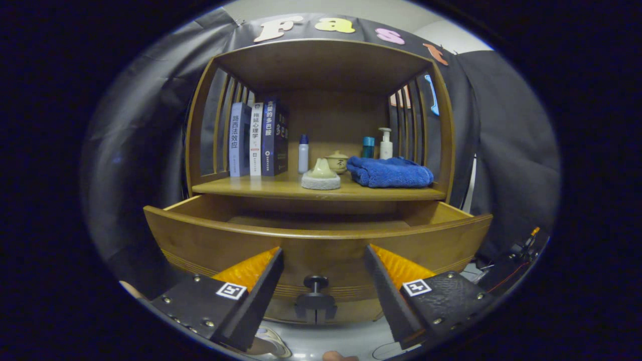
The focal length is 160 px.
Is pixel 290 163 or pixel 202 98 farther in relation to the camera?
pixel 290 163

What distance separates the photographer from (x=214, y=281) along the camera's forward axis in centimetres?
6.4

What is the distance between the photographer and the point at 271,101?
40.1 centimetres

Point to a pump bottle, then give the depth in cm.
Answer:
(386,144), 51.1 cm

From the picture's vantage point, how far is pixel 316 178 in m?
0.294

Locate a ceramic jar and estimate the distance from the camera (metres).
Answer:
(337, 162), 0.492 metres

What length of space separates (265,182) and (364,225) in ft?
0.870

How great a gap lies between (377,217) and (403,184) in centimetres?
16.3

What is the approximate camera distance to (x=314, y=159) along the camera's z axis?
605 millimetres

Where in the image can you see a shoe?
(268, 343)

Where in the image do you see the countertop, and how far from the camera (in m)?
[281,189], 0.286 m

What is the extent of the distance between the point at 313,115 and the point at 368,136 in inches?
9.03

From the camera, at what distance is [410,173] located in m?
0.311

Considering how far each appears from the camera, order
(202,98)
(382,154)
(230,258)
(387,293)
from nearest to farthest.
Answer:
(387,293) → (230,258) → (202,98) → (382,154)

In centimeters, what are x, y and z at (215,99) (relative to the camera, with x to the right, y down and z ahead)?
(-50.1, -46.3, 51.8)

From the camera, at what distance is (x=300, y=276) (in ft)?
0.496

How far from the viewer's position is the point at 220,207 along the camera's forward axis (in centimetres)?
34.6

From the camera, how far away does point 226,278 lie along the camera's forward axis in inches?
3.01

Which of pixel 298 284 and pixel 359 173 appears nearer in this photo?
pixel 298 284

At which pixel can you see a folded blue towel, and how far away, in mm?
(390, 172), 307 mm

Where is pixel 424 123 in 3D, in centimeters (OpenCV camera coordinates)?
(25.7, -19.1, 33.7)

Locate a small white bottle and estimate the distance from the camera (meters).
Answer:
(303,154), 0.501 meters

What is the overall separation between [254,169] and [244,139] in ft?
0.360
